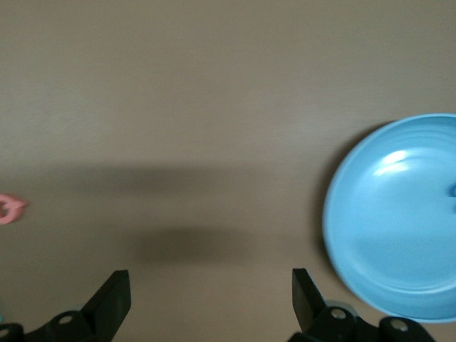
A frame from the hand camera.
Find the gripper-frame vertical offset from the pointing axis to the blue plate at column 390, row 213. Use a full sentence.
Aligning the fingers with the blue plate at column 390, row 213, as seen in the wrist camera, takes a vertical move of 0.005 metres up.

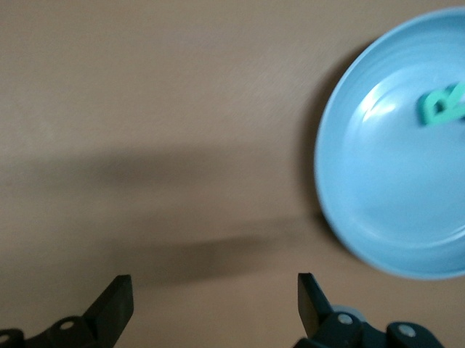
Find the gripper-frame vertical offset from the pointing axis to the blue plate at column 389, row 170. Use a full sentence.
Aligning the fingers with the blue plate at column 389, row 170, as seen in the wrist camera, takes a vertical move of 0.056 metres up.

